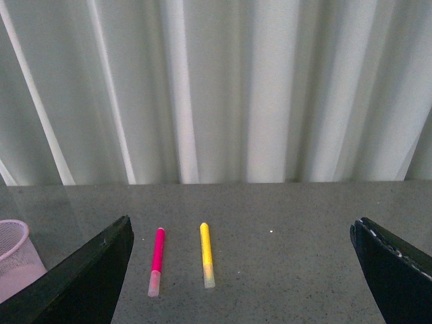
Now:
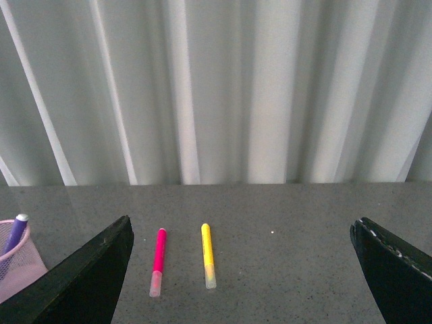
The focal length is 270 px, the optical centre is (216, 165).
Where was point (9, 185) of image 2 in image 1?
[7, 185]
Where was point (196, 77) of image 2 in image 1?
[195, 76]
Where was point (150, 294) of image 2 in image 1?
[149, 294]
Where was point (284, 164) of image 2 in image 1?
[283, 163]
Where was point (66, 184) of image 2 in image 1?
[64, 184]
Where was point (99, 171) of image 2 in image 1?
[98, 171]
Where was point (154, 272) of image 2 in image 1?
[153, 271]
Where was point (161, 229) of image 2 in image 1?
[160, 229]
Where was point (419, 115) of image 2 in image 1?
[418, 113]
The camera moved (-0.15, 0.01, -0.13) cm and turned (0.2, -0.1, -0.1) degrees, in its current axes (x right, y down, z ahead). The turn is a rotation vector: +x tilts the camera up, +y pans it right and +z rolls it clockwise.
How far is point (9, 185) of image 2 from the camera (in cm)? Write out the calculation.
Match in image 1: (7, 185)
Lens distortion: small
Without the rotation = (7, 185) rotated by (-0.2, 0.1, 0.1) degrees = (8, 186)
Disparity in x = 8 - 9 = -1 px, too small to triangulate
Estimated depth ≈ 67.1 cm
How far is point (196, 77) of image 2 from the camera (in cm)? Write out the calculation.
Match in image 1: (195, 76)
Lens distortion: small
Without the rotation = (195, 76) rotated by (-0.2, 0.1, 0.1) degrees = (196, 77)
Disparity in x = 196 - 196 = 0 px, too small to triangulate
Estimated depth ≈ 53.0 cm
